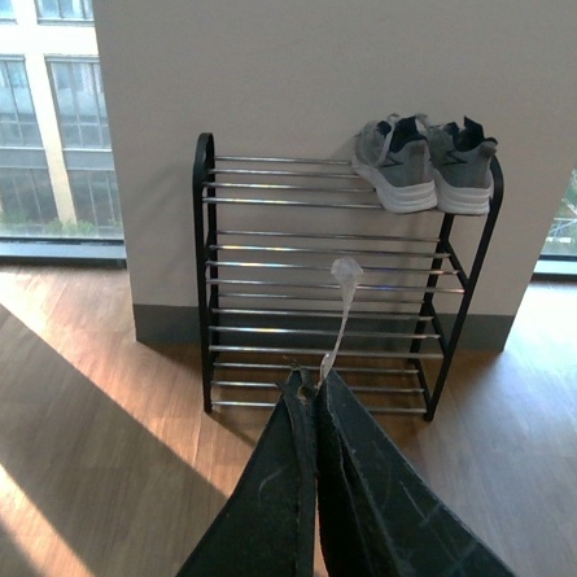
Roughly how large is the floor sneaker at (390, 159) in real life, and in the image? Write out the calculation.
Actual span ≈ 14.3 cm
Edge pixels: (384, 120), (399, 211)
Span in the image = √((399 − 384)² + (211 − 120)²) = 92 px
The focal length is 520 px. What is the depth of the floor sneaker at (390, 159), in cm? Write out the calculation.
Depth = focal length × actual span ÷ span in the image = 520 × 14.3 ÷ 92 = 80.8 cm
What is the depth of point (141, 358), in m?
1.166
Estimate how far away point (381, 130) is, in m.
0.787
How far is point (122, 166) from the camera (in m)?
1.002
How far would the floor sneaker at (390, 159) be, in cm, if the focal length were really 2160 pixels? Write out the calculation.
Depth = focal length × actual span ÷ span in the image = 2160 × 14.3 ÷ 92 = 335.7 cm
